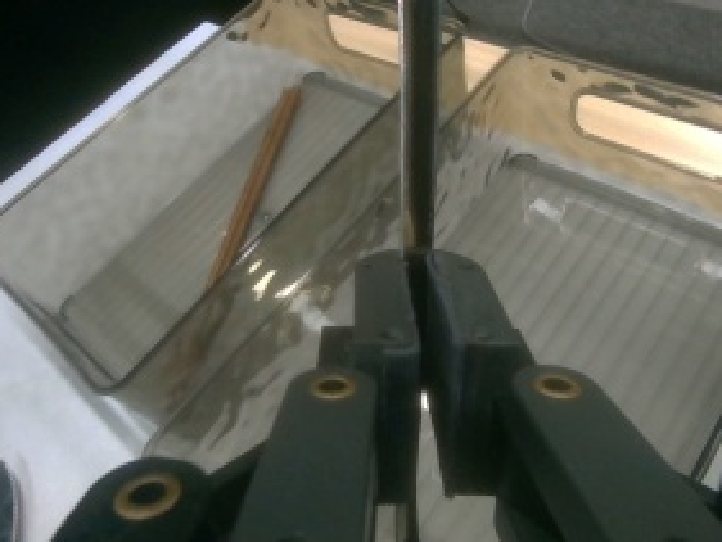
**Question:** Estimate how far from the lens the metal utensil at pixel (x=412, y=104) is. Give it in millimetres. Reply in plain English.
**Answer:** 85 mm or so.

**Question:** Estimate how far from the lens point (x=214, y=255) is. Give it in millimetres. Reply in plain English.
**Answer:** 352 mm or so.

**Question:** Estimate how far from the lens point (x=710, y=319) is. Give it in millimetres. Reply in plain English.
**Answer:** 262 mm or so.

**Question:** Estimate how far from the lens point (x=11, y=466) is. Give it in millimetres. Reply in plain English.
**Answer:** 304 mm or so.

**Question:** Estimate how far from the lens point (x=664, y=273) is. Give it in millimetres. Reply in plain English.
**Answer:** 279 mm or so.

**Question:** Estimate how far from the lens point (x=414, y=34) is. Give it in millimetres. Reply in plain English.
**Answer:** 82 mm or so.

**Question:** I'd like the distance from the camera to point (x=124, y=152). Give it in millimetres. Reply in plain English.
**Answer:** 349 mm, roughly.

